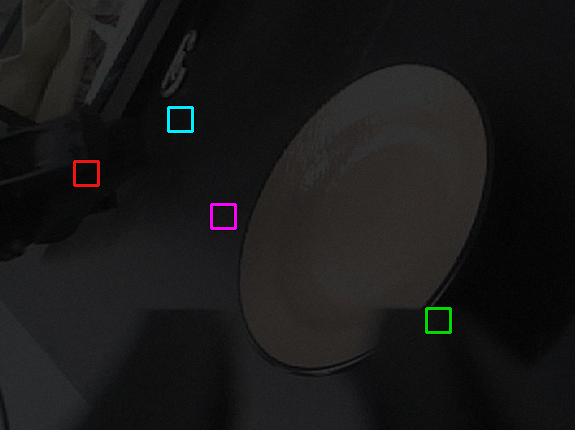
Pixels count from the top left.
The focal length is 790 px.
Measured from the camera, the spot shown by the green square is 4.4 inches away.
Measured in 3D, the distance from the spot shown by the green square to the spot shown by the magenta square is 23.9 inches.
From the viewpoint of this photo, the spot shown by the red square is 13.9 inches away.
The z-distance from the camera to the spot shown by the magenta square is 28.1 inches.
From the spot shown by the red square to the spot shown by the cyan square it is 20.8 inches.
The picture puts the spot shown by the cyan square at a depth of 34.4 inches.
